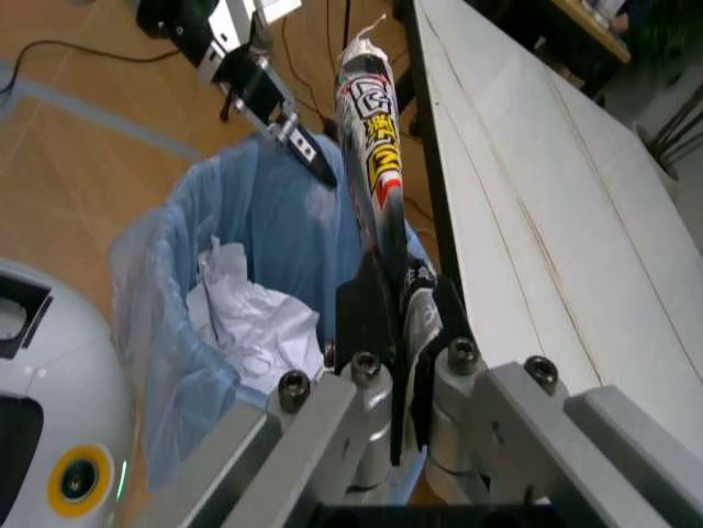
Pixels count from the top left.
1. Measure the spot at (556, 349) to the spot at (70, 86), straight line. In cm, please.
140.0
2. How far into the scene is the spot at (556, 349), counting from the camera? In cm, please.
40.8
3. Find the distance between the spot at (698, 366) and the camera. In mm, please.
559
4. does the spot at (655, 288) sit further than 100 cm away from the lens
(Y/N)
N.
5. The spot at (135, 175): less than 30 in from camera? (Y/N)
N.
